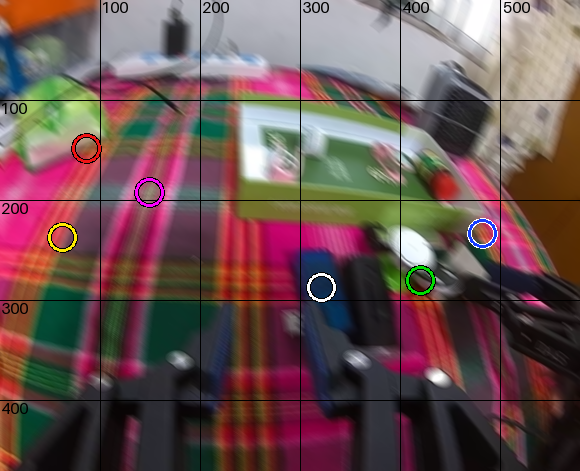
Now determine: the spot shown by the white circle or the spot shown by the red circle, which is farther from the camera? the spot shown by the red circle
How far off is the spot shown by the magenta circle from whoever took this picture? 0.178 m
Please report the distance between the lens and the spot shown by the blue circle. 0.256 m
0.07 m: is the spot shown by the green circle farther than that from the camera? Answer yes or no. yes
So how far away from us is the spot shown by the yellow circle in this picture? 0.134 m
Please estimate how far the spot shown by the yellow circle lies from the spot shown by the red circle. 0.110 m
